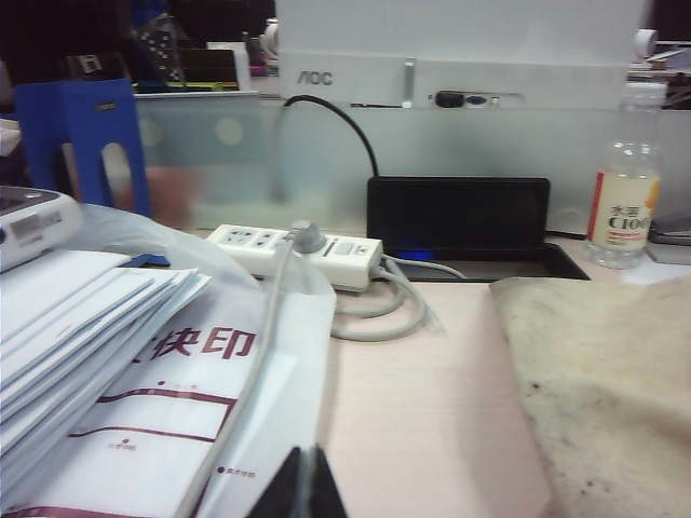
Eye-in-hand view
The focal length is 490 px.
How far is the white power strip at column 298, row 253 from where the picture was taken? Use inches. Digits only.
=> 21
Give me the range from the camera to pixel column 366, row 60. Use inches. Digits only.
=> 32
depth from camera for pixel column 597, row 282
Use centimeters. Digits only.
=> 50
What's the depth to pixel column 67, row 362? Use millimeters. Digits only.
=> 298
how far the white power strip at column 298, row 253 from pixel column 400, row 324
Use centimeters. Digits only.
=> 14
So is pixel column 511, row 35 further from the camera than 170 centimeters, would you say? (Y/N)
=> N
